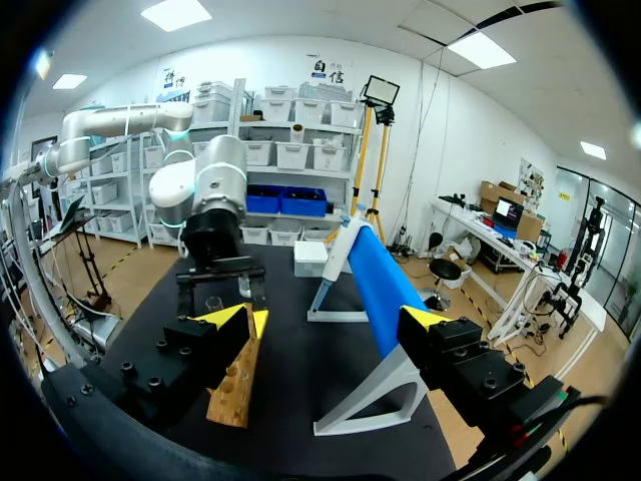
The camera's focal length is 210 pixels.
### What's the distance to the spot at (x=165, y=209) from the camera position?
The depth is 32.0 cm.

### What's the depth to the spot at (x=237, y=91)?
The spot at (x=237, y=91) sits about 146.7 cm away.

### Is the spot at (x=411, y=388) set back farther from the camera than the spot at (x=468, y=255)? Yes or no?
no

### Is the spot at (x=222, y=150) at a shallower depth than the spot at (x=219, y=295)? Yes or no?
yes

